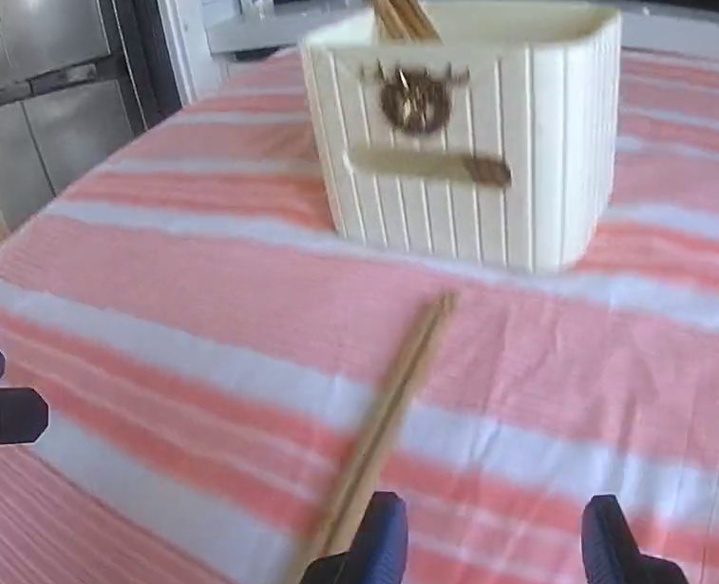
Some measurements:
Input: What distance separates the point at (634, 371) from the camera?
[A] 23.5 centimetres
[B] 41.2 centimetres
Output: A
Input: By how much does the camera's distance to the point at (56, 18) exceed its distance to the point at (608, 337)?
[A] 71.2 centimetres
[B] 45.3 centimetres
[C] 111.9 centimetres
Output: A
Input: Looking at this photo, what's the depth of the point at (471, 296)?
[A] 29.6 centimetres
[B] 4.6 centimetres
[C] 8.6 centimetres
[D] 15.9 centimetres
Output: A
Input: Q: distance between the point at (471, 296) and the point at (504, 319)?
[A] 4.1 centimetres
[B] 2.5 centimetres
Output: B
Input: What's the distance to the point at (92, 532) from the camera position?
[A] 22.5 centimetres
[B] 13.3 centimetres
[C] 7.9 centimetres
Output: A
